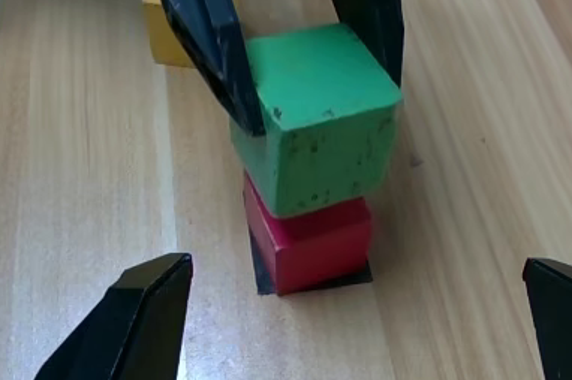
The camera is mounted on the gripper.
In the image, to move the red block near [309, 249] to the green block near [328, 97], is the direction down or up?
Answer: Up.
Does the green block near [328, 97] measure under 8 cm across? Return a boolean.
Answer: True
